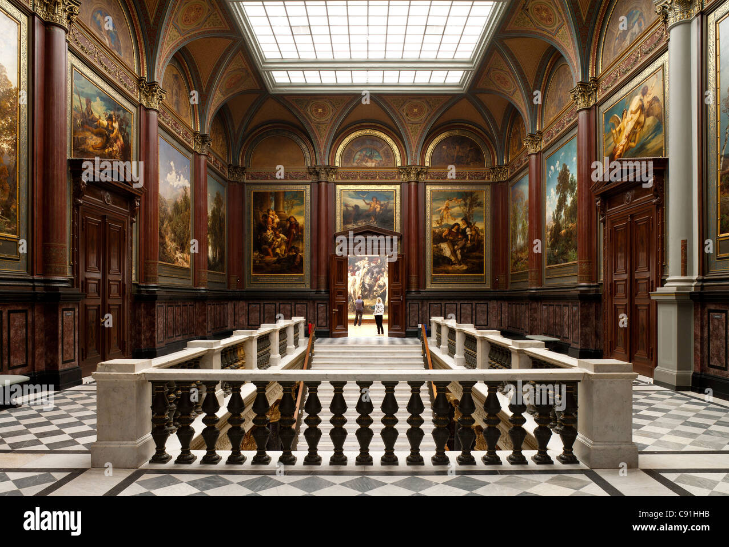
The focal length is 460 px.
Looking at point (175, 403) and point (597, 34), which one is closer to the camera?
point (175, 403)

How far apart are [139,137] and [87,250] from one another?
342cm

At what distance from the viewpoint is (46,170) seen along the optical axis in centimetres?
757

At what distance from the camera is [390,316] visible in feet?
55.7

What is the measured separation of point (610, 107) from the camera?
10.4 meters

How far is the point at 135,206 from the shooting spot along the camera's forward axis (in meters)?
10.5

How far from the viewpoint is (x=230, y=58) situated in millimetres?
13752

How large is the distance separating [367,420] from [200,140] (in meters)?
13.1

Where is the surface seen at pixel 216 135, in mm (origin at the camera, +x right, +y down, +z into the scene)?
(-5304, -4967, 16586)

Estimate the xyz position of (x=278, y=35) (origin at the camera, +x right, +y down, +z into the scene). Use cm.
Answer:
(-248, -687, 1332)

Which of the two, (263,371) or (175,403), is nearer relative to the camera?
(263,371)

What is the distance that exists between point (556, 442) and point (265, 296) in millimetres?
14423

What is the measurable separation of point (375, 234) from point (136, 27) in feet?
32.7

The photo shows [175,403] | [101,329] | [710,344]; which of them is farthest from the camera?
[101,329]

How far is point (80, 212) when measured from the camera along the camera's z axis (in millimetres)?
8601

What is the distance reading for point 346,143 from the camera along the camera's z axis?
1824 cm

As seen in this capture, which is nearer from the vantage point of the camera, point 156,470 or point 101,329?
point 156,470

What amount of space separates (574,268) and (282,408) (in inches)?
401

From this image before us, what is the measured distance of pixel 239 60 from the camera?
14126mm

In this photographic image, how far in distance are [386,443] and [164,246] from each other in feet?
33.8

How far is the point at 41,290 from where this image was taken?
7292 millimetres

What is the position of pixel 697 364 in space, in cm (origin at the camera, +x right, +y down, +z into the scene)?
(525, 144, 724)
